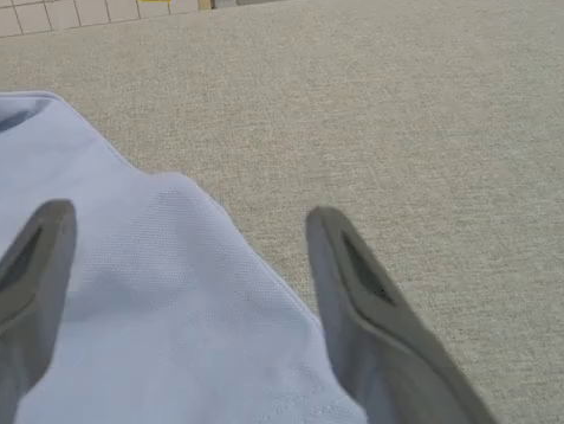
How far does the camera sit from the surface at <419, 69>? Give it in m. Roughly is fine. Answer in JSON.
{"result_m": 0.34}
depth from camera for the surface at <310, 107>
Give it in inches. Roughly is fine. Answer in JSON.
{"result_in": 12}
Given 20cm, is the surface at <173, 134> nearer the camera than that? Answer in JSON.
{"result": false}
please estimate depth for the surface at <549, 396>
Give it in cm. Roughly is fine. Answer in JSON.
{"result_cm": 20}
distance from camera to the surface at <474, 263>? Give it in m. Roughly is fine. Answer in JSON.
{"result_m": 0.24}
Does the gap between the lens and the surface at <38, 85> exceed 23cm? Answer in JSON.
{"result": true}
